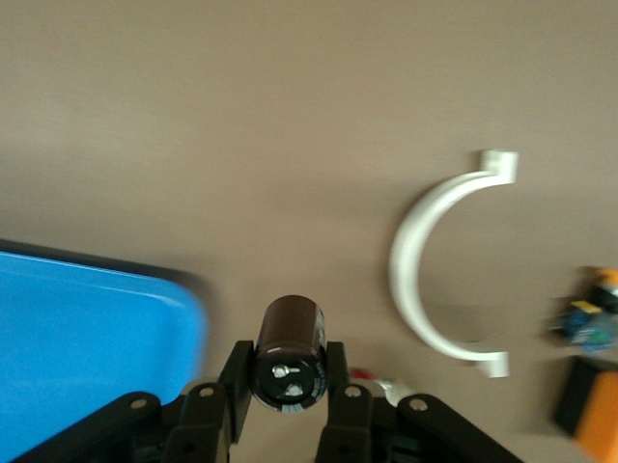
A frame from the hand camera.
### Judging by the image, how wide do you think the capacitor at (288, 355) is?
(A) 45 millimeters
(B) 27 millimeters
B

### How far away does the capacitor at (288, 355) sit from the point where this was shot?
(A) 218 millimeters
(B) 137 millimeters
B

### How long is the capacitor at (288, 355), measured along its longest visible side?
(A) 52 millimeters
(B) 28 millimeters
A

